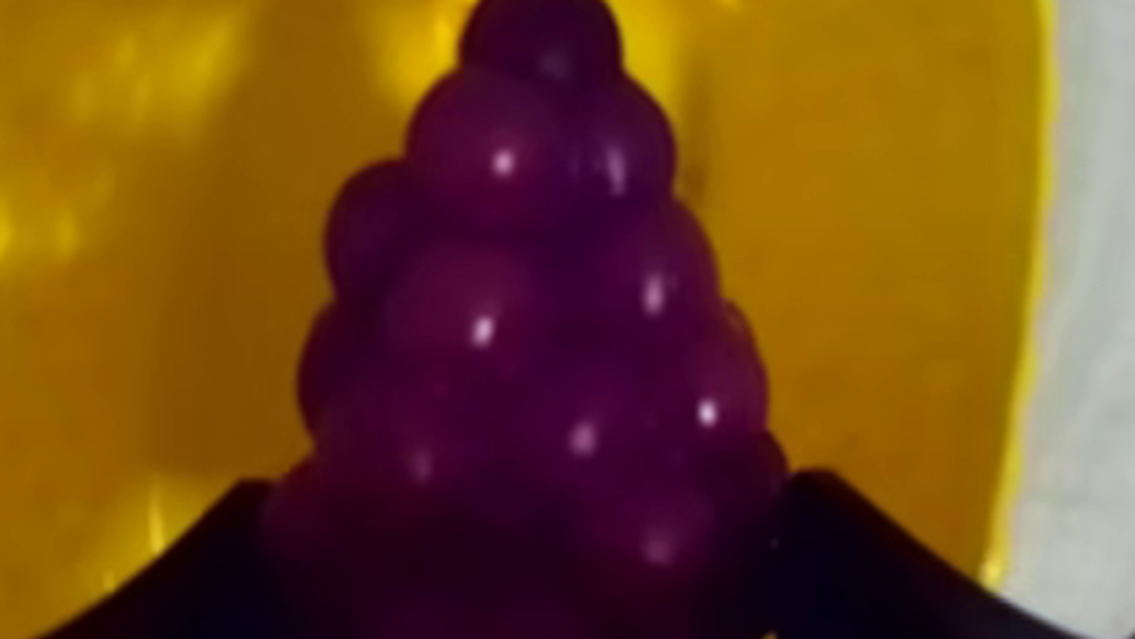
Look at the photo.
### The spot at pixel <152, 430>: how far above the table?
0 millimetres

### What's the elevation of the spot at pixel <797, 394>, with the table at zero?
51 millimetres

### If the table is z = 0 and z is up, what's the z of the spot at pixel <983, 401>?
105 millimetres

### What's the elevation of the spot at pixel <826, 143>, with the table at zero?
54 millimetres

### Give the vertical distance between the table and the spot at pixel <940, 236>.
91 millimetres

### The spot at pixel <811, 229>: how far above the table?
50 millimetres

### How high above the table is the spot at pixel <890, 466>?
85 millimetres

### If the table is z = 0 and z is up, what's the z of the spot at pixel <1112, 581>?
0 millimetres

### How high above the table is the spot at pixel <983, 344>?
104 millimetres

